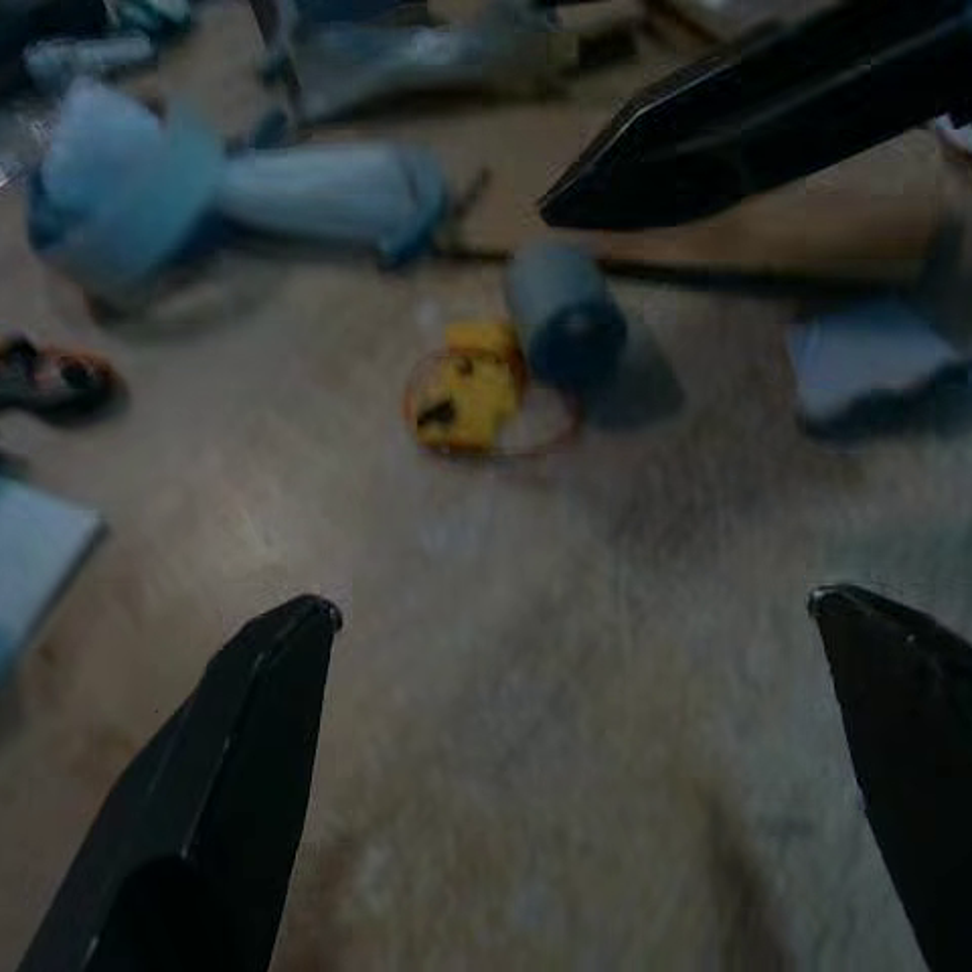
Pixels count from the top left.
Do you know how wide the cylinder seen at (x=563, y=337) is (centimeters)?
about 2.7cm
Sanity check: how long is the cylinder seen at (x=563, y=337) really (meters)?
about 0.046m
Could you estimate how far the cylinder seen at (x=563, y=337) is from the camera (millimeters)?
about 223mm
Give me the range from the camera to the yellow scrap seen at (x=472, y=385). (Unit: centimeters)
about 24.1cm
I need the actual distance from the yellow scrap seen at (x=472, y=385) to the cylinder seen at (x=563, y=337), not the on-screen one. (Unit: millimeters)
about 33mm
